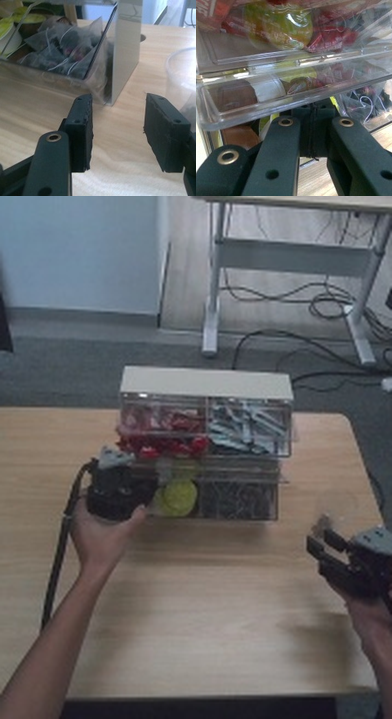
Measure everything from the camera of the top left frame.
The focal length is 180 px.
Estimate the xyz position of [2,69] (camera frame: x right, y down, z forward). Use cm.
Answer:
(-15.1, -4.6, 28.7)

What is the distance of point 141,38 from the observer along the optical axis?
395 millimetres

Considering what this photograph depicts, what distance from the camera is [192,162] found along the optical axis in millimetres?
67

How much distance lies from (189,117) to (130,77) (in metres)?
0.154

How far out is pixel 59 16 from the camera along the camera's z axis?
0.276m

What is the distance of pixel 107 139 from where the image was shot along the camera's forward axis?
0.691ft

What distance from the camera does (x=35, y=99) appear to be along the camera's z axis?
0.909 ft

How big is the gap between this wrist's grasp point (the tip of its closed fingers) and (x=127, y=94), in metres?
0.155

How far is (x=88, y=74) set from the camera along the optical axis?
174mm

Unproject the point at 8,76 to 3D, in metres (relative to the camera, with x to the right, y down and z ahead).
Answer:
(-0.161, -0.039, 0.325)

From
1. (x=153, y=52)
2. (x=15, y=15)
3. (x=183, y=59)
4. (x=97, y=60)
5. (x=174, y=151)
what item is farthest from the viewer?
(x=153, y=52)

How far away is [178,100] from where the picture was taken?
0.144 m

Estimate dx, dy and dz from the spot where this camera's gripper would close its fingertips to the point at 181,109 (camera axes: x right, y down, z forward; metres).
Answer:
(0.058, 0.004, 0.036)

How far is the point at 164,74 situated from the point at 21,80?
9.58 inches

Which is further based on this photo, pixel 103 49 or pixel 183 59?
pixel 103 49

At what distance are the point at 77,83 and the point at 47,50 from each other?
83mm

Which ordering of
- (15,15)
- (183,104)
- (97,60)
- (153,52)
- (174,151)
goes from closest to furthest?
(174,151) → (183,104) → (97,60) → (15,15) → (153,52)

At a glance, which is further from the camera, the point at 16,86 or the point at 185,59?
the point at 16,86

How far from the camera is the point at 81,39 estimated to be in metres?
0.242

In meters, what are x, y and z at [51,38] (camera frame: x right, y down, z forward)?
(-0.066, -0.086, 0.256)

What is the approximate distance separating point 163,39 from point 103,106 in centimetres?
23.1

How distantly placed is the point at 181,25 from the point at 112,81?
1.768m

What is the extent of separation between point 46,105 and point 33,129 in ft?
0.142

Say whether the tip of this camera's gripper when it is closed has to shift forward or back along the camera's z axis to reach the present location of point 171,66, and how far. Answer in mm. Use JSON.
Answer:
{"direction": "forward", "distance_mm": 47}

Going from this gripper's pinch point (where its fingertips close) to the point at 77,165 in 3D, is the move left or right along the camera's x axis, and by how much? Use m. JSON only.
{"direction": "left", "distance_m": 0.022}

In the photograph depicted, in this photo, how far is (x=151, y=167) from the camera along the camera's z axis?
0.588 feet

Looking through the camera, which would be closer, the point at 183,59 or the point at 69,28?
the point at 183,59
